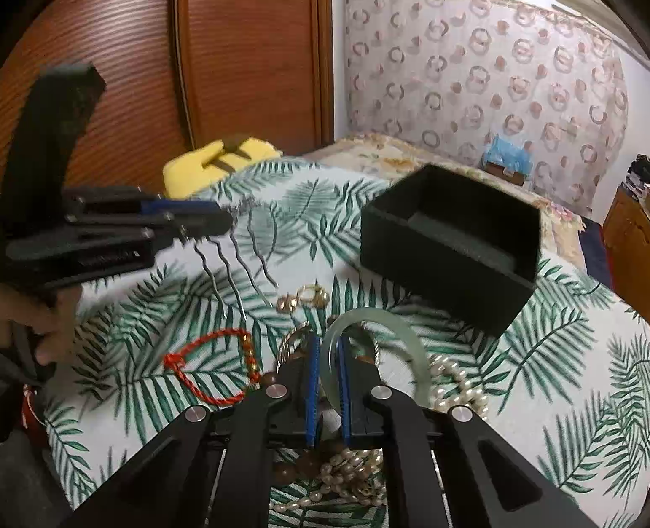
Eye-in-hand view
- the brown wooden beads at (287, 469) depth (from camera) (centimetres): 9.4
- the gold earrings at (304, 296) distance from lens (centimetres): 19.3
- depth of the spot at (363, 336) (centimetres): 15.4
- measured depth of the spot at (190, 441) (centimetres): 5.1
- depth at the spot at (366, 383) (centimetres): 8.3
- camera-to-spot at (508, 367) distance (centimetres): 13.4
- the spot at (480, 104) distance to camera (centimetres): 136.7
- the spot at (525, 314) camera distance (centimetres): 16.3
